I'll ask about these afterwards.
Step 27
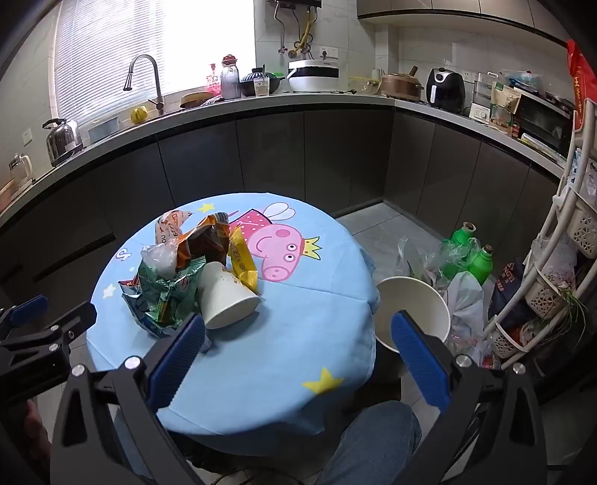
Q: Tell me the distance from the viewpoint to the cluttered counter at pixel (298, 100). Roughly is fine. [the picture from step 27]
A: Estimated at 92 cm.
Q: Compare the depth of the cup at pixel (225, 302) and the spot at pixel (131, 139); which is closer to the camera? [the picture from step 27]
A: The cup at pixel (225, 302), by the look of it.
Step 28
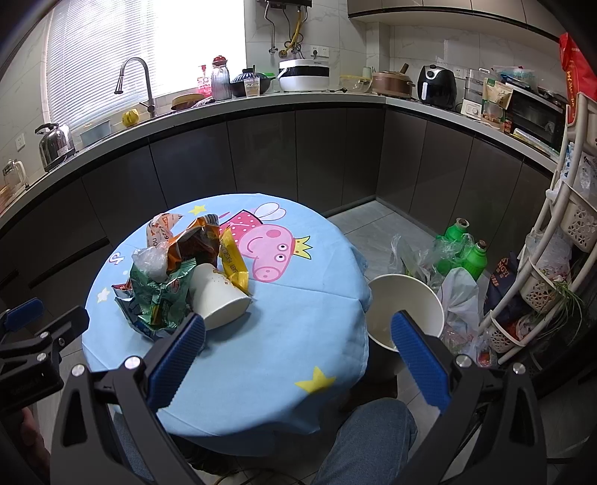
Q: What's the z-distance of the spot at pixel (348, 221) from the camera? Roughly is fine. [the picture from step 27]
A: 150 cm, roughly.
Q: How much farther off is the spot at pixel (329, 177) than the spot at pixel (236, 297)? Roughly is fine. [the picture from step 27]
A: Roughly 100 cm farther from the camera.
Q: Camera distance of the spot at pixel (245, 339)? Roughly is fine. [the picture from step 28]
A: About 29 cm.
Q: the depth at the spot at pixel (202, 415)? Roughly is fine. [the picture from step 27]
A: 20 cm or so.
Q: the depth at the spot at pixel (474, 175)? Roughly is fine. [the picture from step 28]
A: Roughly 92 cm from the viewpoint.
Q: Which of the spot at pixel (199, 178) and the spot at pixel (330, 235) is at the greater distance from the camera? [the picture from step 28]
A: Farther: the spot at pixel (199, 178)
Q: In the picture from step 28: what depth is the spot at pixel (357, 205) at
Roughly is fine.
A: The camera is 162 cm from the spot at pixel (357, 205).
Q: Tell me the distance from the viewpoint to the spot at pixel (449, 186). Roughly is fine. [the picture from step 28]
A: About 109 cm from the camera.
